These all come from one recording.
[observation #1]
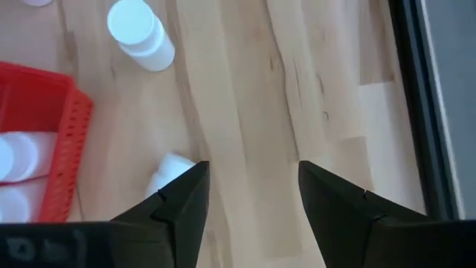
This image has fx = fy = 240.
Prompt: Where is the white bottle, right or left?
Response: Left

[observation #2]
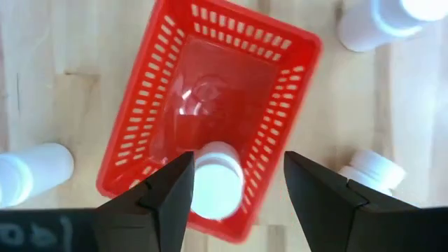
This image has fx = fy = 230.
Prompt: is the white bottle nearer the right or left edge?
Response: Left

